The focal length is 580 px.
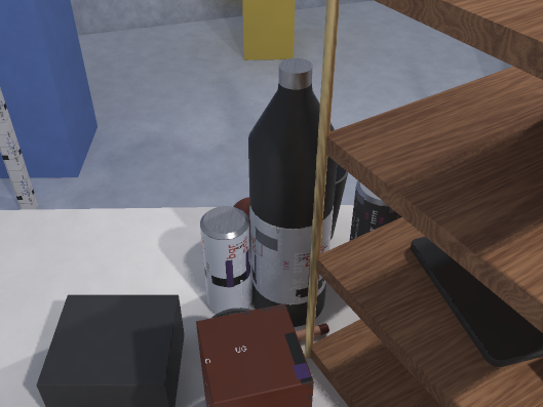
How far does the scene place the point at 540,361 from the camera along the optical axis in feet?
1.52

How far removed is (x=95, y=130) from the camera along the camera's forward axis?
218.9 centimetres

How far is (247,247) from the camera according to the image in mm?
631

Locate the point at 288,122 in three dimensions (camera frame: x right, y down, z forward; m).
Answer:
(0.016, -0.073, 0.518)

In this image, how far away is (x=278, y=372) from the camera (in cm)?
38.8

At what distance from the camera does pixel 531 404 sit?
43.4 cm

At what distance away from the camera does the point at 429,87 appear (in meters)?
2.45

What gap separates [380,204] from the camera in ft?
2.17

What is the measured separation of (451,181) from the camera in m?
0.41

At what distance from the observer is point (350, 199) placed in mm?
1886

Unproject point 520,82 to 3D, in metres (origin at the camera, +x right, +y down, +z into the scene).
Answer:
(0.223, -0.109, 0.523)
